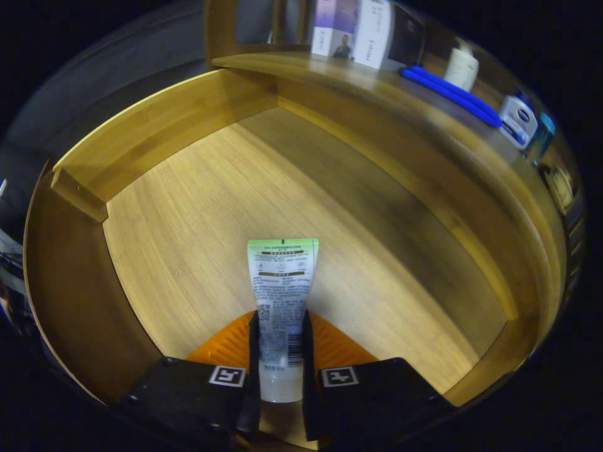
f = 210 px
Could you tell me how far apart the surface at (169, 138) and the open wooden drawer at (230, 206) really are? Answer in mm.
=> 129 millimetres
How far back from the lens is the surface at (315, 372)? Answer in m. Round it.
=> 0.07 metres
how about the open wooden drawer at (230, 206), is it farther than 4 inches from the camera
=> Yep
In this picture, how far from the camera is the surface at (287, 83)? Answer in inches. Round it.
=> 8 inches
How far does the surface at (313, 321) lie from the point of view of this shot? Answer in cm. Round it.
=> 12 centimetres
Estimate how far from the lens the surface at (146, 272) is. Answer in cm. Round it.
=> 14 centimetres
